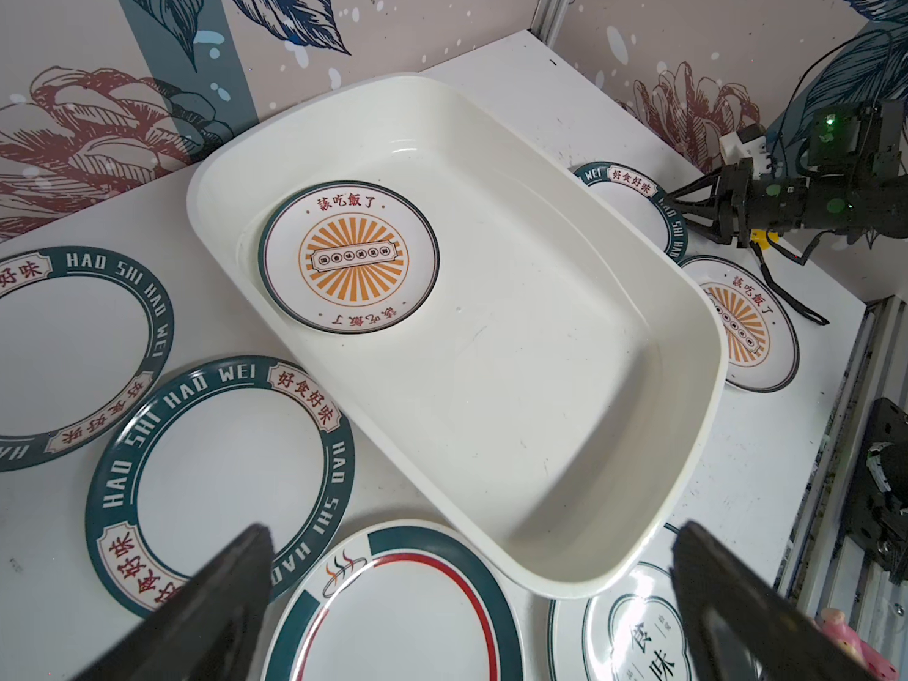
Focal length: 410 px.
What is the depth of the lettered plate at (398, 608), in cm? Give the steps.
True span ≈ 15.8 cm
Opposite edges: (290, 600), (506, 600)
Apparent span = 506 − 290 = 216 px
Distance from the camera = focal length × true span ÷ apparent span = 410 × 15.8 ÷ 216 = 30.0 cm
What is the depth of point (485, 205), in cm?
51.9
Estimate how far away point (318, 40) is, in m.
0.500
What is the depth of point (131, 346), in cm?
35.1
